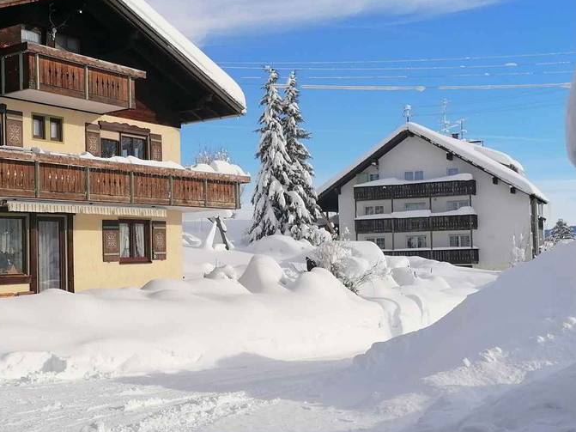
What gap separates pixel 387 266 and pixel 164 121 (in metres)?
10.8

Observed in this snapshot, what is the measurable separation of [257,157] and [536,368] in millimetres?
38333

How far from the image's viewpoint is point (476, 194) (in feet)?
168

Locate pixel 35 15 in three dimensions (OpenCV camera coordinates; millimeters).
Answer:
(-7264, -5774, 21560)

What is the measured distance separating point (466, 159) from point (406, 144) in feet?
14.6

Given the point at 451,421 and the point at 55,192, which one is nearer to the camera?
the point at 451,421

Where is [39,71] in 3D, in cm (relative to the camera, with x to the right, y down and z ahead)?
(-655, -381, 1972)

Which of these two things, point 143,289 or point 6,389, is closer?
point 6,389

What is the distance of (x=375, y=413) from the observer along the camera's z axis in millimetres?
9370

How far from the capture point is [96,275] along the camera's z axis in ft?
74.0

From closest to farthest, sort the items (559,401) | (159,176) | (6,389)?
(559,401) → (6,389) → (159,176)

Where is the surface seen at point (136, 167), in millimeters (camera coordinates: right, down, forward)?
(-4426, -1405, 22054)

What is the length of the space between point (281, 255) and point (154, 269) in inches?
732

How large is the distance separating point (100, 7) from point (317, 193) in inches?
1204

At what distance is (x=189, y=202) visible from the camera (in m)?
23.8

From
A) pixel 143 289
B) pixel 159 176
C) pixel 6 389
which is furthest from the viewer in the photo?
pixel 159 176

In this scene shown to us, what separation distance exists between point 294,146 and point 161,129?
23427mm

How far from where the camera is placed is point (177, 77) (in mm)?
25779

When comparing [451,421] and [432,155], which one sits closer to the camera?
[451,421]

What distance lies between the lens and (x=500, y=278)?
1364 centimetres

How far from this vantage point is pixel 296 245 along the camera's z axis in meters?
43.8

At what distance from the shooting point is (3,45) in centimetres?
2048

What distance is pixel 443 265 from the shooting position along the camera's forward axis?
4594cm
